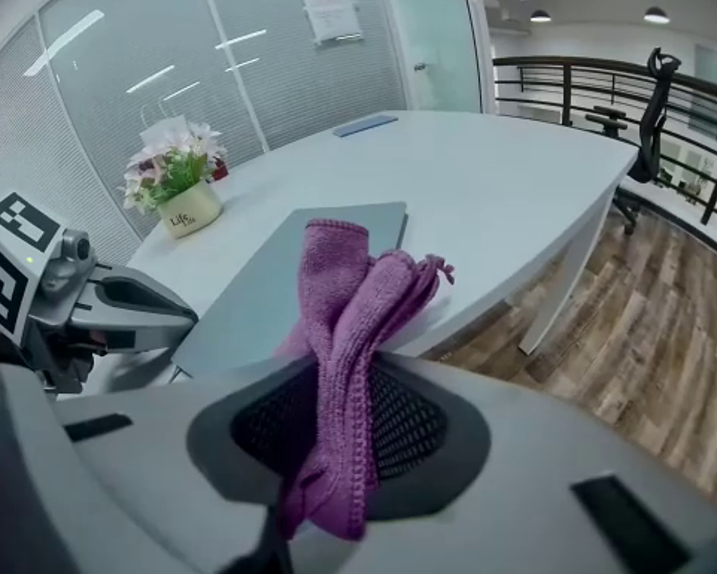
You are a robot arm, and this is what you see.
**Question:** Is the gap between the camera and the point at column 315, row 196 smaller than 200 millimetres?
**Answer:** No

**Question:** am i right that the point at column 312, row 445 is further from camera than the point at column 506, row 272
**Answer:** No

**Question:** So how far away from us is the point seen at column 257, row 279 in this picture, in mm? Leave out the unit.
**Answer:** 200

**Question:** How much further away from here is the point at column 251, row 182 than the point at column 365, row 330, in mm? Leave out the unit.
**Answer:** 416

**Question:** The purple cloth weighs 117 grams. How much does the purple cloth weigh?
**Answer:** 117 grams

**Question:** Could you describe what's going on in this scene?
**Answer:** A gripper is holding a bunched-up purple cloth over a white table with a flat grey-blue board on it. A pot of flowers sits to the left, near a second robotic gripper or arm. Behind the table are glass partition walls, and to the right there's a black chair by a railing on a wood-look floor.

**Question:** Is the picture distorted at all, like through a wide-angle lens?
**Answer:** Yes, it has a curved fisheye look

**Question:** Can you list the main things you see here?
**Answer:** Cloth, gripper, white table, grey-blue board, potted flowers, office chair, railing

